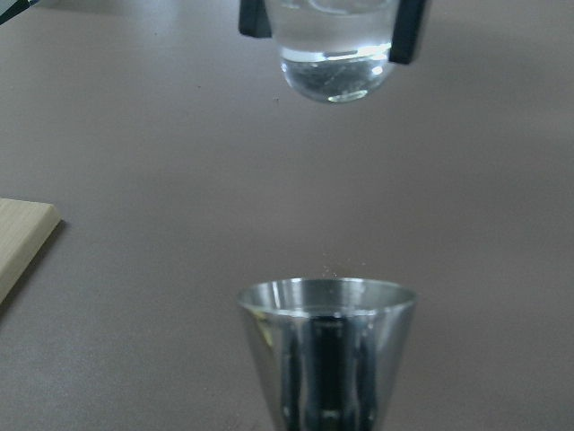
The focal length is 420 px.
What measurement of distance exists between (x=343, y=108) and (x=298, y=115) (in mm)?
51

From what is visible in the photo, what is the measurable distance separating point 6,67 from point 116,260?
377 millimetres

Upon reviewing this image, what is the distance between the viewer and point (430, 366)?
25.1 centimetres

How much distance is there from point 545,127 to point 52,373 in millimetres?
483

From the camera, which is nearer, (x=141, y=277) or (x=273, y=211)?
(x=141, y=277)

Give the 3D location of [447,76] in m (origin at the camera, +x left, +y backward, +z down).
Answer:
(-0.194, -0.504, -0.171)

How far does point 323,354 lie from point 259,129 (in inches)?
14.03

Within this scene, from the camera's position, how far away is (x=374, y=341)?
0.322 ft

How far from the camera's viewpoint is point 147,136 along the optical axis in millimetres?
416

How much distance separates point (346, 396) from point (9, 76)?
22.65 inches

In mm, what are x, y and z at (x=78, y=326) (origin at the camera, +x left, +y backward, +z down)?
(135, -269, 70)

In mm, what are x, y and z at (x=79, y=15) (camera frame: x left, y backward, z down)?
(320, -638, -310)

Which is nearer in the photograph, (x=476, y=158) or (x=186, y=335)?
(x=186, y=335)

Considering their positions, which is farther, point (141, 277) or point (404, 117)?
point (404, 117)

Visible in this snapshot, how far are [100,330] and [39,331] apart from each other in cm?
3.9

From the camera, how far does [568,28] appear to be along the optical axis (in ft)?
2.00

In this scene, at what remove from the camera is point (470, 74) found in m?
0.51

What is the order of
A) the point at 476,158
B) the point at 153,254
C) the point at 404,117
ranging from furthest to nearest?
the point at 404,117 > the point at 476,158 > the point at 153,254

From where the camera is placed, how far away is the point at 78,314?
27.5 cm

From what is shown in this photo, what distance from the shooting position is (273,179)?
37.2 centimetres

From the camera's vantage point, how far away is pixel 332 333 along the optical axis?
0.09m

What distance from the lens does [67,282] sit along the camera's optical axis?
0.962ft

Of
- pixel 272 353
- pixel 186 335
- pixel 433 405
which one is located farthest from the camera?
pixel 186 335
